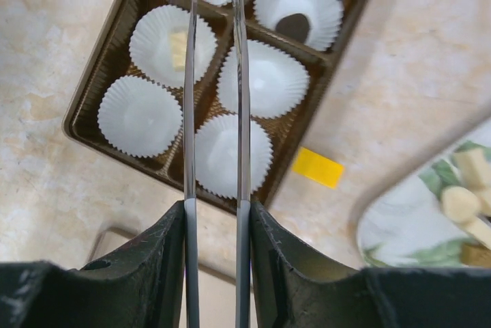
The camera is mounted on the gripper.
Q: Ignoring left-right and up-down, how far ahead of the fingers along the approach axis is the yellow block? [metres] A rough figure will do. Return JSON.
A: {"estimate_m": 0.10}
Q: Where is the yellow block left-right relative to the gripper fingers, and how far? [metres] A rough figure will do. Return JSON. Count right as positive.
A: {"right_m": 0.09}
